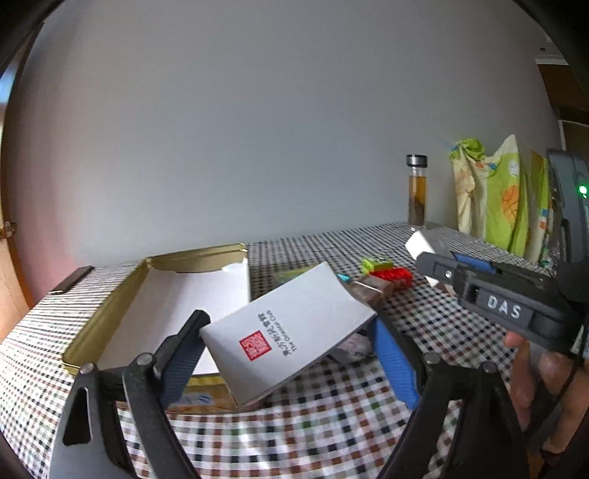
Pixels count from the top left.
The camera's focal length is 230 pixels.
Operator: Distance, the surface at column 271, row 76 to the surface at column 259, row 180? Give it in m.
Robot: 0.284m.
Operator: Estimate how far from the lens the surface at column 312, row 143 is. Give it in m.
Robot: 0.522m.
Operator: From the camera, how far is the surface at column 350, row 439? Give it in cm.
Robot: 11.5cm.
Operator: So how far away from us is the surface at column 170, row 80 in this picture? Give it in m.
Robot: 0.391m.
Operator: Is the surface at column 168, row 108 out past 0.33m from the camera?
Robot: Yes.
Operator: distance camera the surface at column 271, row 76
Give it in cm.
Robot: 44.1cm.
